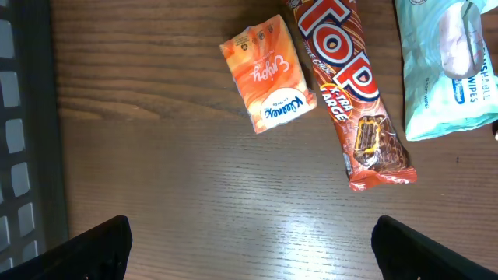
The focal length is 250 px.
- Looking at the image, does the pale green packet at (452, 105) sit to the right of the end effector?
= yes
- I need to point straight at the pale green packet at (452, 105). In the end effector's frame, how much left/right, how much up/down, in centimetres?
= right: 13.4 / up: 2.0
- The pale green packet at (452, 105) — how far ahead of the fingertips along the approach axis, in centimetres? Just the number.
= 8.8
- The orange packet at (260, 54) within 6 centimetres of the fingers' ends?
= no
